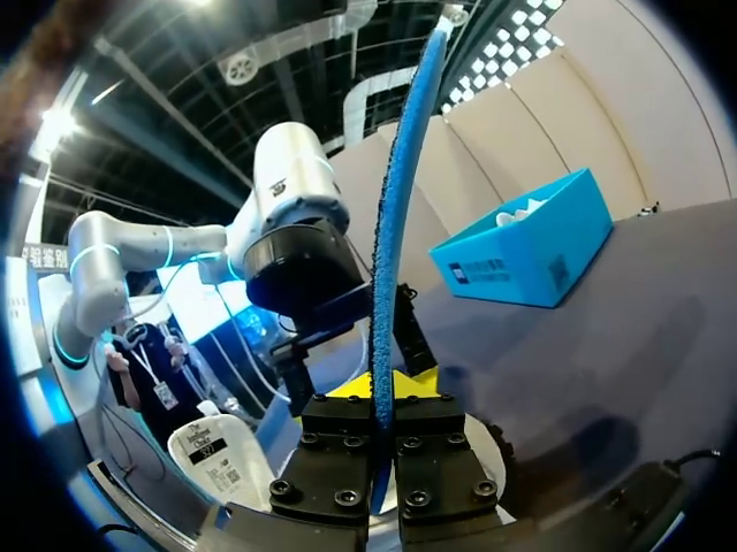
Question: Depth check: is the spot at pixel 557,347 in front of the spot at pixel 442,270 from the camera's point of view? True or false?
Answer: true

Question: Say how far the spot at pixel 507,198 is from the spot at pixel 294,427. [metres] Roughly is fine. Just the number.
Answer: 2.3

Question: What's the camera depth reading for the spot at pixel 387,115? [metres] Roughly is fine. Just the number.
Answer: 5.5

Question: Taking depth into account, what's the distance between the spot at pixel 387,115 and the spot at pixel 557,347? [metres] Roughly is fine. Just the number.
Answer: 7.0

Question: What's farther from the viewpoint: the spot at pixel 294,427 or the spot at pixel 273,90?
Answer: spot at pixel 273,90

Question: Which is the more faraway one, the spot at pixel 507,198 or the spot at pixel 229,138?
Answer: spot at pixel 229,138

